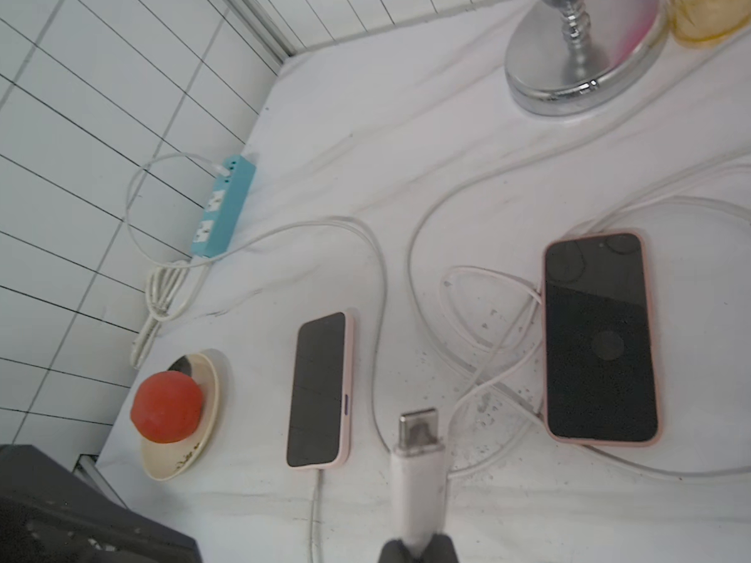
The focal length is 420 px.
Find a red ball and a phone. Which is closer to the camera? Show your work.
Red ball: at (167, 404), depth ≈ 49.4 cm
Phone: at (598, 308), depth ≈ 31.2 cm
Depths: 31.2 < 49.4
Answer: phone
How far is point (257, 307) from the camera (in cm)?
55.2
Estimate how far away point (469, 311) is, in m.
0.39
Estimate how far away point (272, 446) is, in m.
0.45
